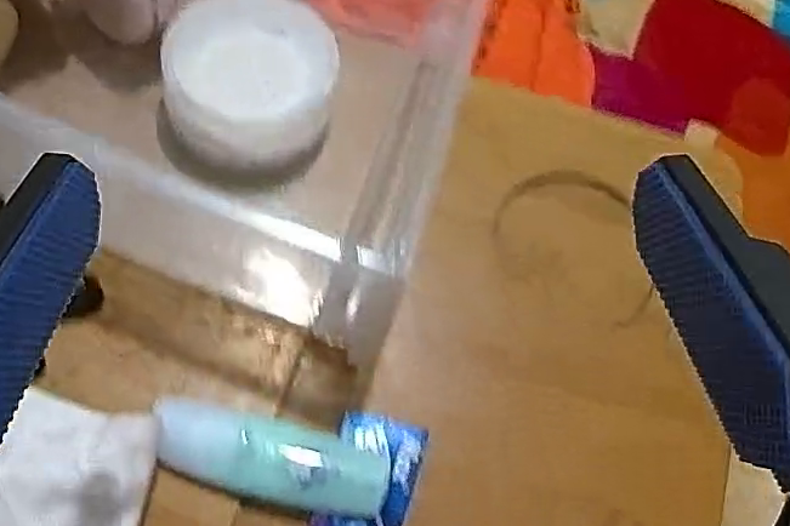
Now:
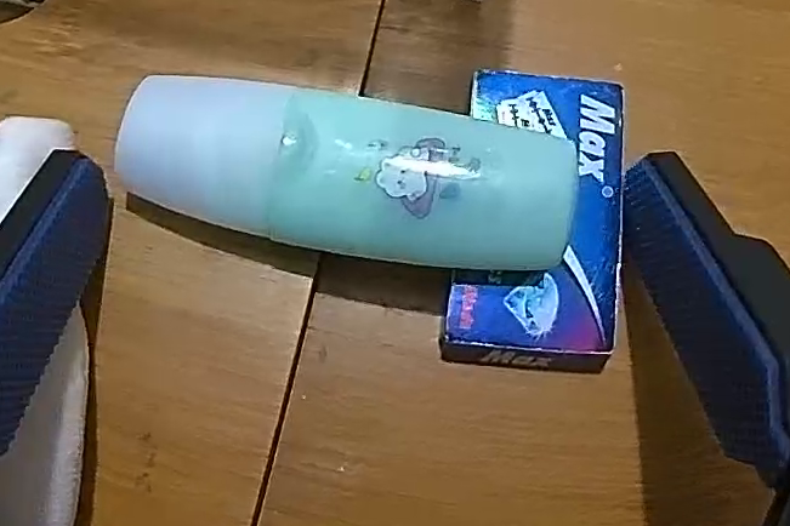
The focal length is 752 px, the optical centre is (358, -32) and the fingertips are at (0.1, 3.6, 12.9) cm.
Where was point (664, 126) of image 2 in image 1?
[454, 452]
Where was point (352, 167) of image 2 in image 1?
[274, 460]
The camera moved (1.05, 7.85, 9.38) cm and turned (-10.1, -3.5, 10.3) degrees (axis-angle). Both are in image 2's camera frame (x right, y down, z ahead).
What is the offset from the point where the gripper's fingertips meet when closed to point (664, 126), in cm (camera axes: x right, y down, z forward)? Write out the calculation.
Match in image 1: (454, 452)
Lens distortion: too large to triangulate
Estimated depth ≈ 12.8 cm
Right of the camera ≈ 5.6 cm
Down from the camera ≈ 2.9 cm
From the fingertips = (right, down, depth) - fingertips = (5.6, 2.9, 12.8) - (0.1, 3.6, 12.9) = (5.5, -0.7, -0.1) cm
Would closing now pinch that exact spot? no
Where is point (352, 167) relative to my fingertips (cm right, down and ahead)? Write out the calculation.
Match in image 1: (274, 460)
Lens distortion: too large to triangulate
Estimated depth ≈ 10.6 cm
Right of the camera = (x - centre x) × depth / focal length = (352 - 358) × 10.6 / 752 = -0.1 cm
Down from the camera = (y - centre y) × depth / focal length = (167 - (-32)) × 10.6 / 752 = 2.8 cm
From the fingertips = (right, down, depth) - fingertips = (-0.1, 2.8, 10.6) - (0.1, 3.6, 12.9) = (-0.2, -0.8, -2.3) cm
Would closing now pinch that exact spot? maybe
